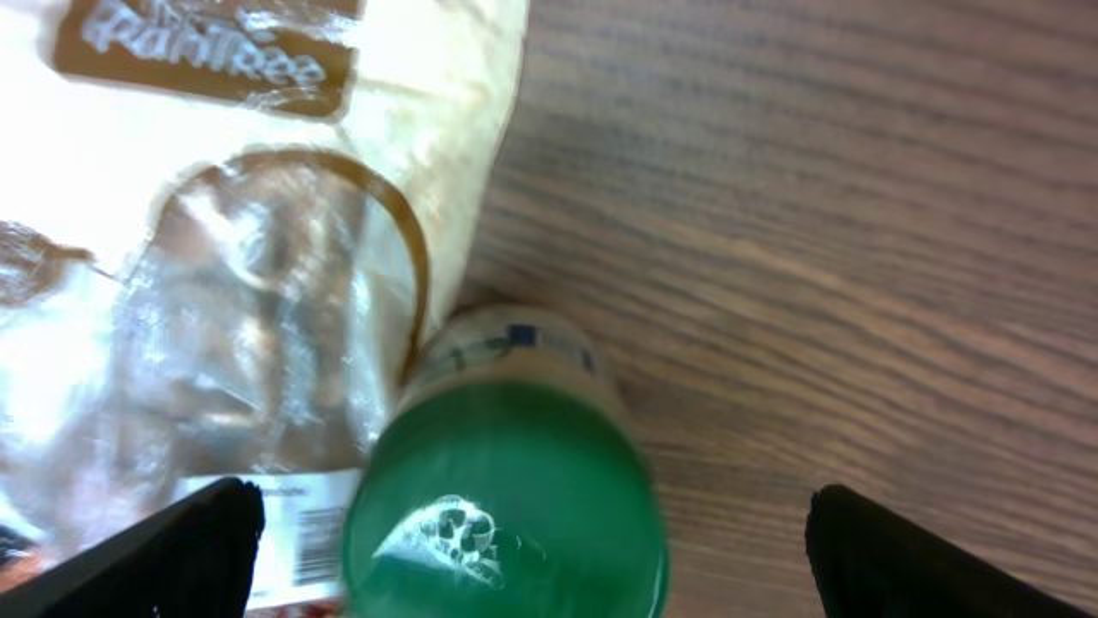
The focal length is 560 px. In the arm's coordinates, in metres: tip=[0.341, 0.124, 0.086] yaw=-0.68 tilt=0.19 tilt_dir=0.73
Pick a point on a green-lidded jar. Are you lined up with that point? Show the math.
Green-lidded jar: pixel (505, 526)
Going straight down, the gripper lands at: (542, 511)
Offset right in the picture ≈ -0.006 m
Offset up in the picture ≈ -0.001 m
Picture right, in the arm's axes = (cos(yaw), sin(yaw)) = (cos(-0.68), sin(-0.68)) = (0.778, -0.629)
Picture up, in the arm's axes = (-sin(yaw), cos(yaw)) = (0.629, 0.778)
Move = offset right × picture right + offset up × picture up = -0.006 × (0.778, -0.629) + (-0.001) × (0.629, 0.778) = (-0.005, 0.003) m
Goal = tip + move = (0.341, 0.124) + (-0.005, 0.003) = (0.336, 0.127) m
Distance to move = √((-0.005)² + 0.003²) = 0.006 m
Lined up (within 0.02 m)? 0.006 < 0.02, so yes
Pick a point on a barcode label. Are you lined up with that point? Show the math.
Barcode label: pixel (318, 522)
Going straight down, the gripper lands at: (542, 511)
Offset right in the picture ≈ -0.066 m
Offset up in the picture ≈ -0.047 m
Picture right, in the arm's axes = (cos(yaw), sin(yaw)) = (cos(-0.68), sin(-0.68)) = (0.778, -0.629)
Picture up, in the arm's axes = (-sin(yaw), cos(yaw)) = (0.629, 0.778)
Move = offset right × picture right + offset up × picture up = -0.066 × (0.778, -0.629) + (-0.047) × (0.629, 0.778) = (-0.081, 0.005) m
Goal = tip + move = (0.341, 0.124) + (-0.081, 0.005) = (0.260, 0.129) m
Distance to move = √((-0.081)² + 0.005²) = 0.081 m
Lined up (within 0.02 m)? 0.081 ≥ 0.02, so no
